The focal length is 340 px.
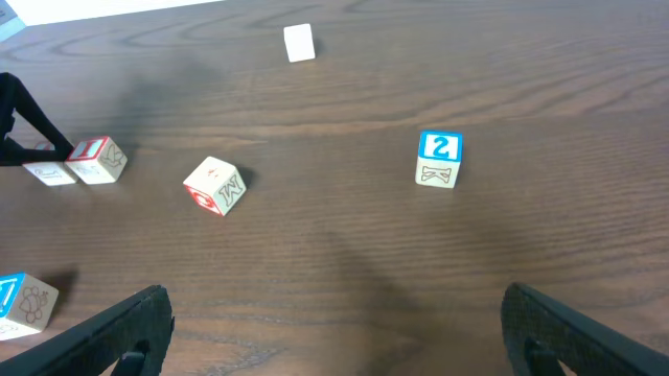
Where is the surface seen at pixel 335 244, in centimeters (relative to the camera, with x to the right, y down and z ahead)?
(0.3, 4.1, 24.1)

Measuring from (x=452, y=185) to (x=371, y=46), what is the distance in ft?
0.738

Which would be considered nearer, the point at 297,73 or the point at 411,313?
the point at 411,313

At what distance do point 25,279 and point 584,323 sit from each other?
0.963 ft

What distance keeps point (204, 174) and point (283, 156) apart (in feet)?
0.237

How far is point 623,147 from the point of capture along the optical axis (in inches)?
10.40

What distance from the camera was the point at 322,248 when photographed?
0.241 metres

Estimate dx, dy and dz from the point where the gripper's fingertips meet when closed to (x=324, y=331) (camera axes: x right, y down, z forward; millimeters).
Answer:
(-4, 53, 109)

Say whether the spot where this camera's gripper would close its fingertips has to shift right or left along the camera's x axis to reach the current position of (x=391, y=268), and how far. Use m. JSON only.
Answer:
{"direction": "right", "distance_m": 0.040}

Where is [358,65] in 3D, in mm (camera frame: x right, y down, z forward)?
(30, -136, 381)

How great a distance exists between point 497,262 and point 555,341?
161mm

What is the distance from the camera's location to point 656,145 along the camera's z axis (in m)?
0.261

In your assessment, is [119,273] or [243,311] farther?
[119,273]

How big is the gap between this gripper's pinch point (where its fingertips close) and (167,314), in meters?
0.047

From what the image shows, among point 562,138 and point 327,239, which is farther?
point 562,138

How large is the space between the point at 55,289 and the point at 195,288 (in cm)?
10.3

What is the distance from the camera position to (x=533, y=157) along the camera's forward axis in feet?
0.883

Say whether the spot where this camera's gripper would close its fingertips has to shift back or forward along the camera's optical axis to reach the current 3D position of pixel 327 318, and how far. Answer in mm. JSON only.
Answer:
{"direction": "forward", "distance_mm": 115}

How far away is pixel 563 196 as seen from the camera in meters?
0.243

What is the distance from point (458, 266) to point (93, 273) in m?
0.261

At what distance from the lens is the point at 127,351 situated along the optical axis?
0.265ft

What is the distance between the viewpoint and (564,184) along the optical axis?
0.249 m

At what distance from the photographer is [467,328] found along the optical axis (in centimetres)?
19.6

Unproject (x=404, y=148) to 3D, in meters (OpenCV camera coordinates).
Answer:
(0.062, -0.032, 0.291)

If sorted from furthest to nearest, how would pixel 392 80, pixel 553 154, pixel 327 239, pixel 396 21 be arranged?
pixel 396 21, pixel 392 80, pixel 553 154, pixel 327 239

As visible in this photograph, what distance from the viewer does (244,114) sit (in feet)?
1.144

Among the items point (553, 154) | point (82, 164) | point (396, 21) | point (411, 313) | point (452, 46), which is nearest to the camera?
point (411, 313)
